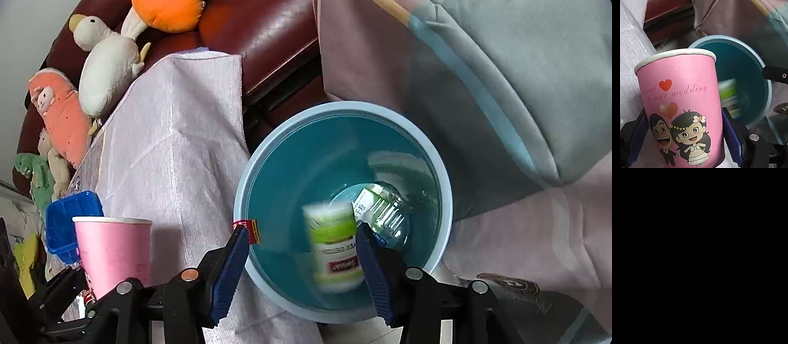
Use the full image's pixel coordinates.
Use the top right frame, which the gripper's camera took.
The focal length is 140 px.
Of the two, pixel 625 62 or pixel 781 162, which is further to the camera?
pixel 625 62

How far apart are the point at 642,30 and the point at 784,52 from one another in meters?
0.33

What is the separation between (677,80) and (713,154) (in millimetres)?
58

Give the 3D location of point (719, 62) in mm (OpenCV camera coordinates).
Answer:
(50, -66, 426)

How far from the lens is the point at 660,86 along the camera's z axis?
0.08 m

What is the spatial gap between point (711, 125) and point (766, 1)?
0.33m

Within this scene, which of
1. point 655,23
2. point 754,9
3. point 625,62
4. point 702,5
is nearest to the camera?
point 625,62

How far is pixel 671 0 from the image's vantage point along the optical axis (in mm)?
430

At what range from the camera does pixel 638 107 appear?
0.17 meters

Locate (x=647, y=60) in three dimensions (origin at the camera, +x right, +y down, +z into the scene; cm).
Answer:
(-3.7, -1.5, 8.4)

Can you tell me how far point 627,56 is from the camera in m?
0.18

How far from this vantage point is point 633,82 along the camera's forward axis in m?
0.17

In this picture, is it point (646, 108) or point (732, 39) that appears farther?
point (732, 39)

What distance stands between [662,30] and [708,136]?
0.59 m

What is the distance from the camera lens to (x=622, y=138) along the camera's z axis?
0.222ft

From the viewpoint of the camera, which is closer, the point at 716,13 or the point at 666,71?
the point at 666,71

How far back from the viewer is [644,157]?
0.474 ft

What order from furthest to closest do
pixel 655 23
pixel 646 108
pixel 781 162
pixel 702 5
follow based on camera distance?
1. pixel 655 23
2. pixel 702 5
3. pixel 646 108
4. pixel 781 162

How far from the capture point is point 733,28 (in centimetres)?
37.2

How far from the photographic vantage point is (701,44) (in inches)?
12.47

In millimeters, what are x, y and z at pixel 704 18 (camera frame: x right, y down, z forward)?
(6, -198, 382)

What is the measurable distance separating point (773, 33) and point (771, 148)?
0.986 ft

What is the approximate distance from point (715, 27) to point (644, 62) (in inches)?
13.38
